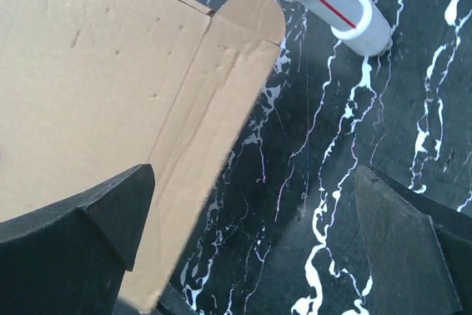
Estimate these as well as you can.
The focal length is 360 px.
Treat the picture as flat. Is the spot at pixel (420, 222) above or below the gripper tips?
Below
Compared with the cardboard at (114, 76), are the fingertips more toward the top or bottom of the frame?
Bottom
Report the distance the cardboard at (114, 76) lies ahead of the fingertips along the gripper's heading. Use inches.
4.4 inches
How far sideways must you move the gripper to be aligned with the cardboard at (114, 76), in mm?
Left 102 millimetres
